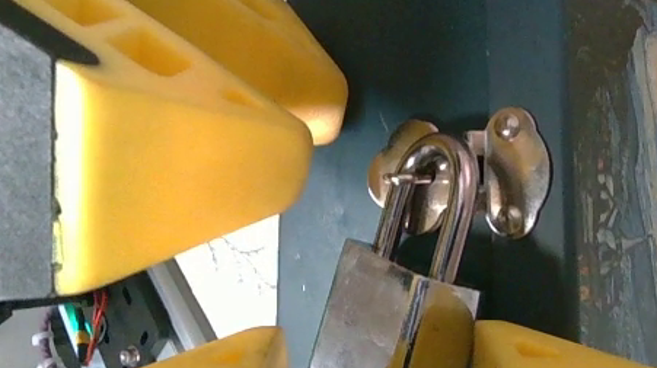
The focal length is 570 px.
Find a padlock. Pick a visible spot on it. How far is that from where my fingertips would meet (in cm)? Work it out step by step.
Where the fingertips would meet: at (378, 349), depth ≈ 9.3 cm
Padlock: at (391, 352), depth ≈ 9.2 cm
Forward = object depth - fingertip depth = 9.2 - 9.3 = -0.1 cm
Right of the fingertips ≈ 0.2 cm
Down from the fingertips ≈ 0.0 cm
Straight-line distance = √(forward² + right² + down²) = √((-0.1)² + 0.2² + 0.0²) = 0.2 cm
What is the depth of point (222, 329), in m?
0.34
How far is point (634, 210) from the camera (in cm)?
11.6
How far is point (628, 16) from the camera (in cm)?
12.3
